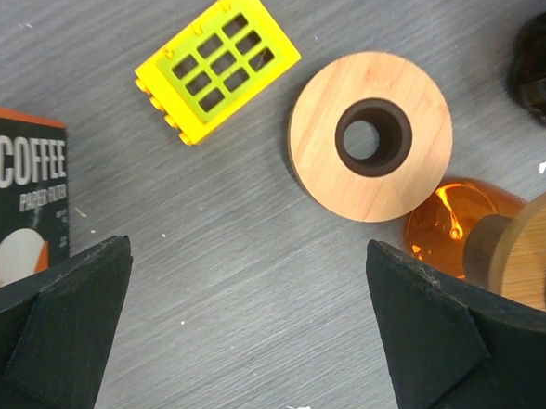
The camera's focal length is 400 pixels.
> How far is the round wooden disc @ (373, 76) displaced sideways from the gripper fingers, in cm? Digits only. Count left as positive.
-8.6
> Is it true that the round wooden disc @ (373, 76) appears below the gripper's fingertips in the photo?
no
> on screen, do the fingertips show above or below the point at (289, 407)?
above
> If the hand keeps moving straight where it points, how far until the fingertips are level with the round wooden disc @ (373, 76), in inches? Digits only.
6.5
